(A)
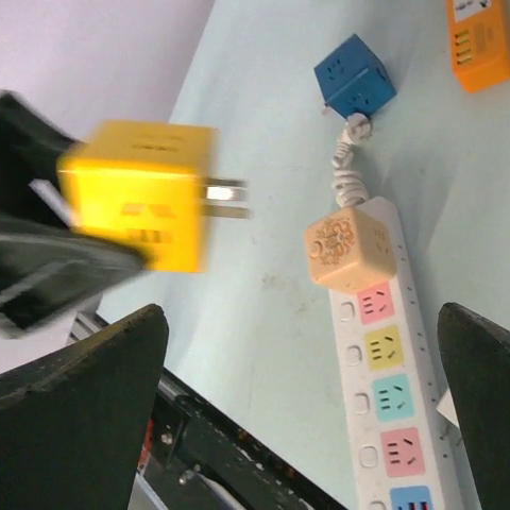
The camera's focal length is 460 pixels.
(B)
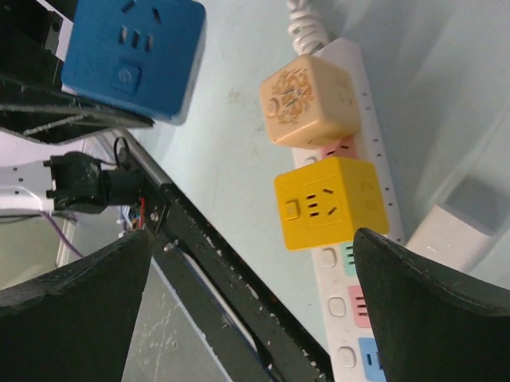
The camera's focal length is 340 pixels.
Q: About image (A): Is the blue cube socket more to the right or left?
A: Right.
